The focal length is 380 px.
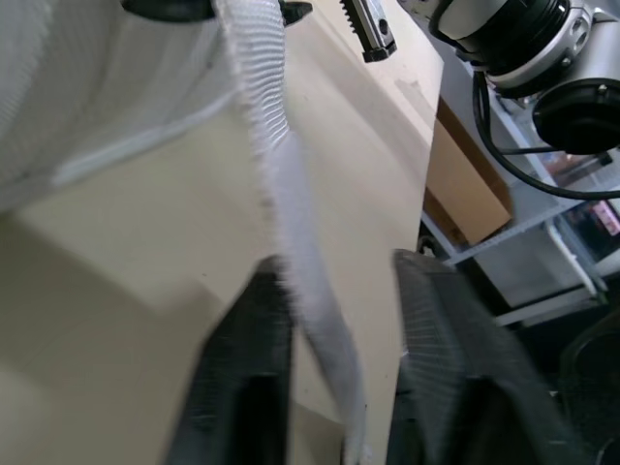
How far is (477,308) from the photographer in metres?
0.068

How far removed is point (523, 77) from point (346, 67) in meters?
0.141

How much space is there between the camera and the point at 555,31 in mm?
206

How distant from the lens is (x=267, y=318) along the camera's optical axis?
2.69 inches

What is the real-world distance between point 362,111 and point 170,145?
0.194 meters

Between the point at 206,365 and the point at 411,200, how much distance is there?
23.9 cm

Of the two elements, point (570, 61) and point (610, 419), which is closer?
point (610, 419)

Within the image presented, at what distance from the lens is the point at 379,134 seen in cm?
29.7

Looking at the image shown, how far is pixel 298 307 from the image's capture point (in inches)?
2.78

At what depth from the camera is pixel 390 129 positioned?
32.2 cm

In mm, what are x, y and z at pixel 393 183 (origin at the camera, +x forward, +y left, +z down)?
(270, -59, -35)

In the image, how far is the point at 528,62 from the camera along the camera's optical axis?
219 millimetres

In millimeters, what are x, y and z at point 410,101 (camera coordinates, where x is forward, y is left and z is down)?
(406, -106, -142)

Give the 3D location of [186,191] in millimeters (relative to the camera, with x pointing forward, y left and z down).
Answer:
(132, 44, -14)

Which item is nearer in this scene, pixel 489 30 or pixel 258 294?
pixel 258 294

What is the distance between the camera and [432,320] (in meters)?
0.067

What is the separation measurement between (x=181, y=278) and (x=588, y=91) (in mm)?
239

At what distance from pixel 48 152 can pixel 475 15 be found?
22.2 centimetres

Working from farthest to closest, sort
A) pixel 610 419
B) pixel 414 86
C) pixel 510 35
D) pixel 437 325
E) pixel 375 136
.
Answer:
pixel 414 86, pixel 375 136, pixel 510 35, pixel 610 419, pixel 437 325

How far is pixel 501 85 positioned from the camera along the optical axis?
0.789 ft

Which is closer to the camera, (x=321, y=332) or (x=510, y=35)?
(x=321, y=332)

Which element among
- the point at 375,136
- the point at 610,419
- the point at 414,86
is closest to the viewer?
the point at 610,419
